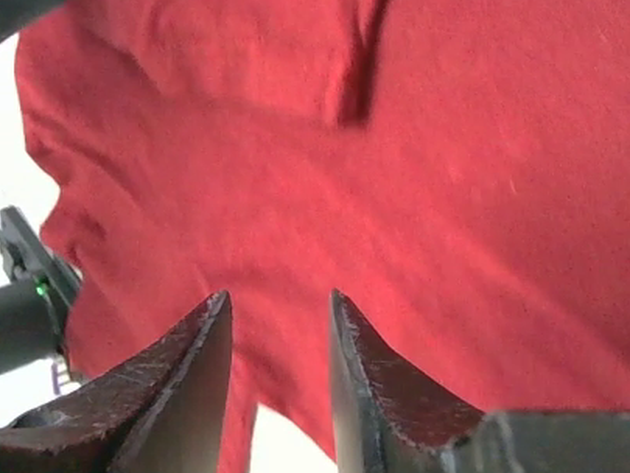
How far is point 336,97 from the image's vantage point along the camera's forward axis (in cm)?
18.9

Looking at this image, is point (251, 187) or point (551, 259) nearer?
point (551, 259)

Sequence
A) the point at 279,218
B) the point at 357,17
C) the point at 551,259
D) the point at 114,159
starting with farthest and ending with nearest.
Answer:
1. the point at 114,159
2. the point at 279,218
3. the point at 357,17
4. the point at 551,259

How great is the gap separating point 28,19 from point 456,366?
0.259 m

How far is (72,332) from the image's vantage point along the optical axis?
1.397 feet

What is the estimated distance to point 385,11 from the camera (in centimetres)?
17.2

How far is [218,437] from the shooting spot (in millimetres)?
135

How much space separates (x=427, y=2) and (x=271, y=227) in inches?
4.22

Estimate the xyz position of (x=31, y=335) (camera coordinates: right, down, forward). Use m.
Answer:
(-0.198, 0.069, 0.421)

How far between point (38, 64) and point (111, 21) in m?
0.117

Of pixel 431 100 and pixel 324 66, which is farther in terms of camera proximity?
pixel 324 66

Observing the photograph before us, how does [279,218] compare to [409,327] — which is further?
[279,218]

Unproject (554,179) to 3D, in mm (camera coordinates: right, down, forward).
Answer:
(58, -14, 149)

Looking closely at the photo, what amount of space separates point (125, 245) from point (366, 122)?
0.661 ft

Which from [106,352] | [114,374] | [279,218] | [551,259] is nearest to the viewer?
[114,374]

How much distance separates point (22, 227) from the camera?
473 millimetres

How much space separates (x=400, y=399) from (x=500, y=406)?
109mm

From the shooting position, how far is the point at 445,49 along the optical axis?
0.529 feet

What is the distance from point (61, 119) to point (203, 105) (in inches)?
5.99

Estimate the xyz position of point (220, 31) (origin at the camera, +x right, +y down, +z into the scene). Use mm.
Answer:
(-35, -76, 224)

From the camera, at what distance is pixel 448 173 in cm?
17.1

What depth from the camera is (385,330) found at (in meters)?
0.208

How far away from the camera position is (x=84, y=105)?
333 millimetres
